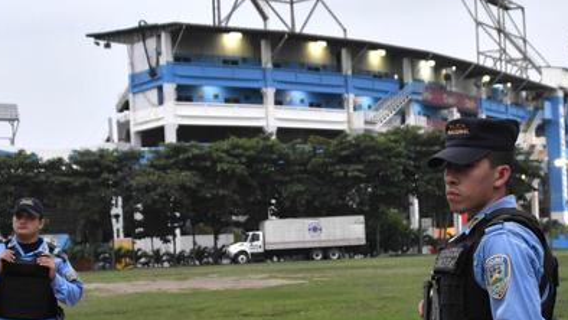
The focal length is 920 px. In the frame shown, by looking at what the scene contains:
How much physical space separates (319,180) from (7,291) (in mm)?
59415

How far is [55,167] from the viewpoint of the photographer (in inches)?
2312

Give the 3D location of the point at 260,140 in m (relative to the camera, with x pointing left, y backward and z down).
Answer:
(1.60, -62.95, -1.32)

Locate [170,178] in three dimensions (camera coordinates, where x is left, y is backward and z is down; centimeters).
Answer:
(701, -5791, 112)

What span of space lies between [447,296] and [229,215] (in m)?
60.3

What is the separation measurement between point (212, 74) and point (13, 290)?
7069 centimetres

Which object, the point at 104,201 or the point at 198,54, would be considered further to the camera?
the point at 198,54

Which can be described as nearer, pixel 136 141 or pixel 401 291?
pixel 401 291

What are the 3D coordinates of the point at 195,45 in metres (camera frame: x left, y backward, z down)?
(7.45, -78.64, -9.66)

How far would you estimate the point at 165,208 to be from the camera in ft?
194

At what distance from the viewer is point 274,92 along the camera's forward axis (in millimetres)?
78700

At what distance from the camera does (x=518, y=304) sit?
8.79 feet

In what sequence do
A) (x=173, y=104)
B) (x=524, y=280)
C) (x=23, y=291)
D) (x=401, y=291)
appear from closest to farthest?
1. (x=524, y=280)
2. (x=23, y=291)
3. (x=401, y=291)
4. (x=173, y=104)

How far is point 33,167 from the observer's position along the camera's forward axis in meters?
57.7

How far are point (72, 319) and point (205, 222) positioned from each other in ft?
141

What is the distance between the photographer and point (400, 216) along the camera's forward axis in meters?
70.5

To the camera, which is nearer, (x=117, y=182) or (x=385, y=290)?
(x=385, y=290)

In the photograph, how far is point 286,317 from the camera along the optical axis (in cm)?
1788

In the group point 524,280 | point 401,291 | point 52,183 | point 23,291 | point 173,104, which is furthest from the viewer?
point 173,104

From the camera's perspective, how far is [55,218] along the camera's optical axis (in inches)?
2742

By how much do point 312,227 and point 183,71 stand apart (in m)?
19.1

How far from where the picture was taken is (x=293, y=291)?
83.3ft

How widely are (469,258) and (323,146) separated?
208ft
